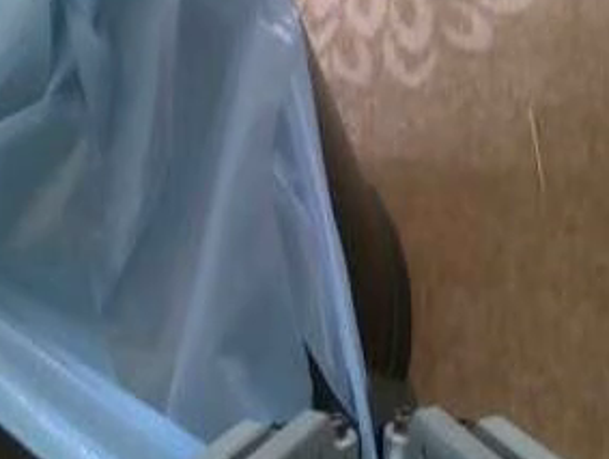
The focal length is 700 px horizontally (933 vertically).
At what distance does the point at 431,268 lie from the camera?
1.461 feet

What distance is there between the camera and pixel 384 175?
0.497 meters

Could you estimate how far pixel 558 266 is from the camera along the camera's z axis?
1.389 feet

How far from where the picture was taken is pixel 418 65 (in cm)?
54.5

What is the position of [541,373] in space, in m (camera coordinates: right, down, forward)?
(0.131, 0.060, 0.391)

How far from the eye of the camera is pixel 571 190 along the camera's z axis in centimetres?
44.8

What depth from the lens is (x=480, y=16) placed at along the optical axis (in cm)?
55.7

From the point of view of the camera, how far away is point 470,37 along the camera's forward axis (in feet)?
1.791

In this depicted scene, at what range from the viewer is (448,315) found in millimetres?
425

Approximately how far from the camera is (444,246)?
451mm
